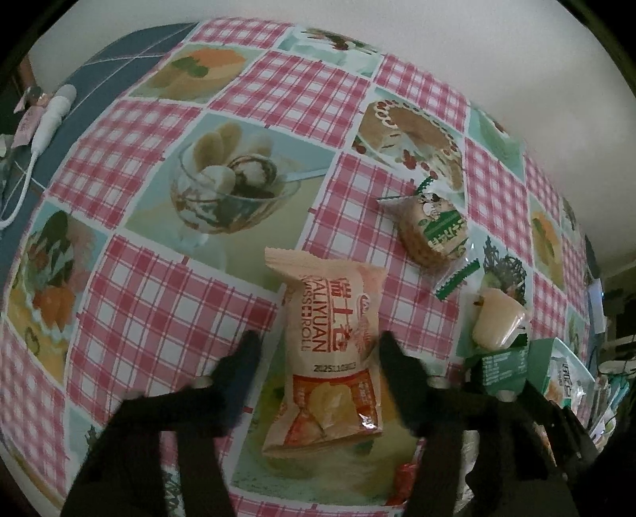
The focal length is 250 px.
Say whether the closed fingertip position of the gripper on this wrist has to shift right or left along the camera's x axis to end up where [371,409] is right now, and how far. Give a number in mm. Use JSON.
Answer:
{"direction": "right", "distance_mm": 25}

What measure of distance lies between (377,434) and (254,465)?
73 mm

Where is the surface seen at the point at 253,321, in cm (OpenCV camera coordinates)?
(-3.4, 2.6, 12.8)

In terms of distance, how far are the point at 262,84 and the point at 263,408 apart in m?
0.259

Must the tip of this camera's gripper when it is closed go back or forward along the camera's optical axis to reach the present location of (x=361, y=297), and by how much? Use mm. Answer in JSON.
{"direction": "back", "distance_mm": 22}

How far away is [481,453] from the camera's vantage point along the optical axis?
0.159 feet

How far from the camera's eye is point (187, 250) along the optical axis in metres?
0.129

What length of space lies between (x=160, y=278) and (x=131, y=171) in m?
0.093

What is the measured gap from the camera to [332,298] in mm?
103

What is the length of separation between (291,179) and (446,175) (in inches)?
5.70

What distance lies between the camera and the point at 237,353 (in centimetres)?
9.4

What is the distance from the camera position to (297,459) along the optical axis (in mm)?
112

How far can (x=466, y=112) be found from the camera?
0.715 feet

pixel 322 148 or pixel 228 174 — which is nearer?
pixel 228 174

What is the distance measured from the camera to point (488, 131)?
0.222 metres

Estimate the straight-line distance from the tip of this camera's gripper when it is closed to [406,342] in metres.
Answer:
0.060

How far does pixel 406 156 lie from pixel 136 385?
0.261 m

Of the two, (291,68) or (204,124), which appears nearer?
(204,124)

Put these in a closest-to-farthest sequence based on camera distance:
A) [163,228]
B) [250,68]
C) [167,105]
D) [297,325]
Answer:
[297,325], [163,228], [167,105], [250,68]

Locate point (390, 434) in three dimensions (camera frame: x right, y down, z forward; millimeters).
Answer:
(47, 102, 126)

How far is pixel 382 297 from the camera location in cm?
14.8

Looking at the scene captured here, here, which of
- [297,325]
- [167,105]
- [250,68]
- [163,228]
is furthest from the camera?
[250,68]

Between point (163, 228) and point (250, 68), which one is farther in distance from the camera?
point (250, 68)

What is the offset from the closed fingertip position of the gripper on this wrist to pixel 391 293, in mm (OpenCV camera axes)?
(48, -22, 20)

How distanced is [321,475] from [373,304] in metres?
0.110

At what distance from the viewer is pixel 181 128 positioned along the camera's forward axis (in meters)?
0.148

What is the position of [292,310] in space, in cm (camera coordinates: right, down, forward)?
(-1.0, 1.6, 10.5)
